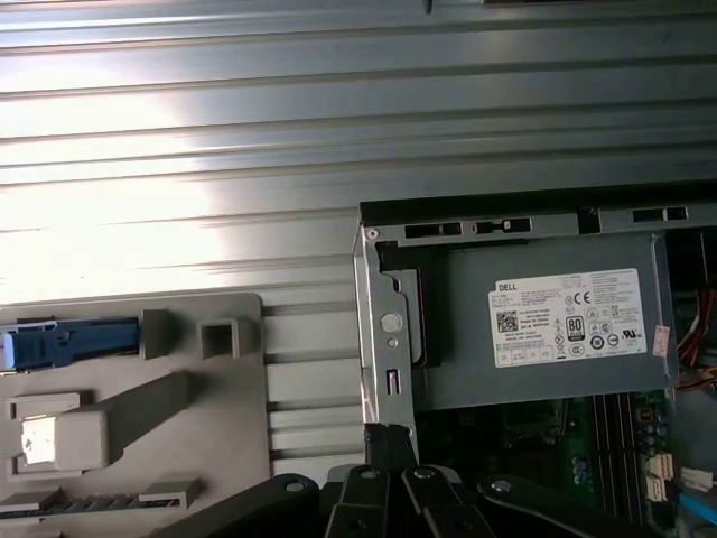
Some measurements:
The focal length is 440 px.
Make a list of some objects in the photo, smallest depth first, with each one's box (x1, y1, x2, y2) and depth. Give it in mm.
- blue plastic tool: [1, 318, 140, 372], 214 mm
- gray power supply: [415, 233, 678, 409], 219 mm
- green circuit board: [417, 391, 678, 538], 354 mm

